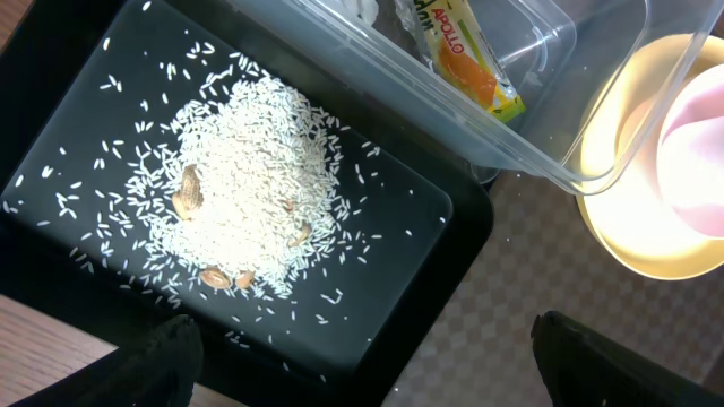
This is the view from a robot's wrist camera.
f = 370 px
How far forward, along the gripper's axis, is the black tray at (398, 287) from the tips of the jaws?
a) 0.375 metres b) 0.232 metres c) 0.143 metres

c)

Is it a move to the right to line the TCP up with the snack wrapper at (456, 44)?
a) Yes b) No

a)

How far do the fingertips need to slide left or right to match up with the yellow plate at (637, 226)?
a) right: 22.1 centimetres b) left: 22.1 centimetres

a)

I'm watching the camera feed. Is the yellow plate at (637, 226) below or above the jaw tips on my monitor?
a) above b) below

a)

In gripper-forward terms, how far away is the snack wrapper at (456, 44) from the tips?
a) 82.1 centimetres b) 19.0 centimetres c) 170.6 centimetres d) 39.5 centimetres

b)

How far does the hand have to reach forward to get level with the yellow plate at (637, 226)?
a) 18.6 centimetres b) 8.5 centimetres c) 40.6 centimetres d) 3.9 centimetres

a)

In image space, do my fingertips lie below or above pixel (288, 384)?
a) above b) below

a)

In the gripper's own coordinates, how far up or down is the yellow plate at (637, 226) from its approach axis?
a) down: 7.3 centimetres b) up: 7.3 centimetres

a)

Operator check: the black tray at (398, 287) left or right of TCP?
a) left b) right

b)

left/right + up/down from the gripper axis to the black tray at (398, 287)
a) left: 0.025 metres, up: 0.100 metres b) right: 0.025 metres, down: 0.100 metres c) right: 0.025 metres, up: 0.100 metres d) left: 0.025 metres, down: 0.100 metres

b)

